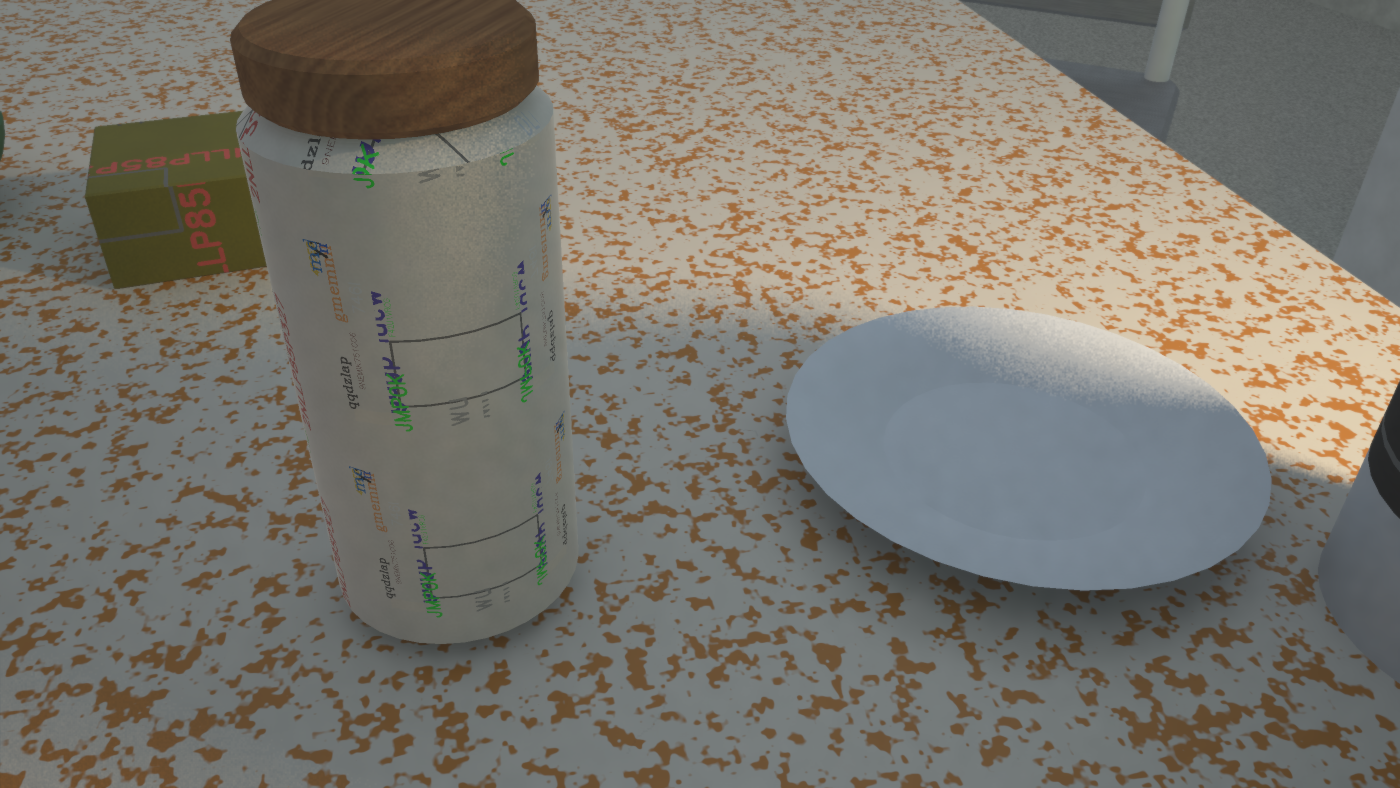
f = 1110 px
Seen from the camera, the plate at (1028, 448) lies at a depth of 0.355 metres.
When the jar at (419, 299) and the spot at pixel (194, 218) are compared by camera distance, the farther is the spot at pixel (194, 218).
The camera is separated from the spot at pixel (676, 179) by 0.534 metres.
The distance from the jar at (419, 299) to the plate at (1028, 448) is 0.212 metres.
